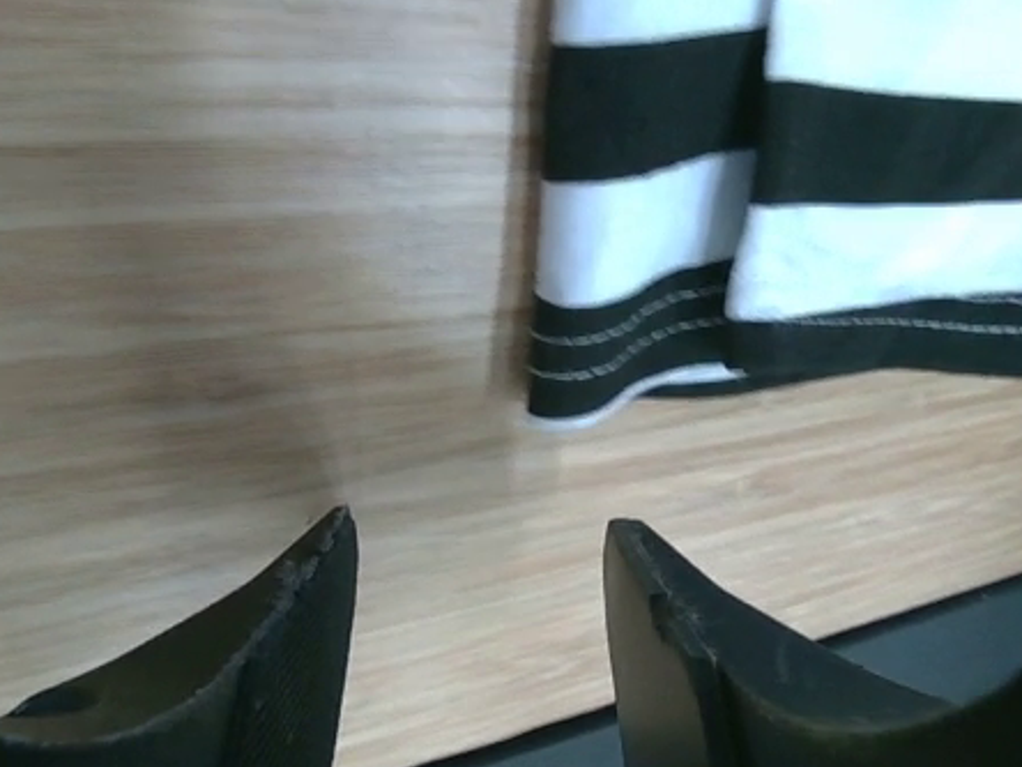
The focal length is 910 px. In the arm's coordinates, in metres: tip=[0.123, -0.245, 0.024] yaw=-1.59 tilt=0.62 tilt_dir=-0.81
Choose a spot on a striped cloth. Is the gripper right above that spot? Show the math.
Striped cloth: pixel (864, 107)
Where the gripper would land: (448, 492)
Gap right in the image ≈ 0.071 m
Gap up in the image ≈ 0.063 m
Image right, in the arm's axes = (cos(yaw), sin(yaw)) = (cos(-1.59), sin(-1.59)) = (-0.019, -1.000)
Image up, in the arm's axes = (-sin(yaw), cos(yaw)) = (1.000, -0.019)
Move = gap right · image right + gap up · image up = 0.071 · (-0.019, -1.000) + 0.063 · (1.000, -0.019) = (0.062, -0.072) m
Goal = tip + move = (0.123, -0.245) + (0.062, -0.072) = (0.185, -0.317) m
Length of the move = √(0.062² + (-0.072)²) = 0.095 m
Lined up (within 0.02 m)? 0.095 ≥ 0.02, so no
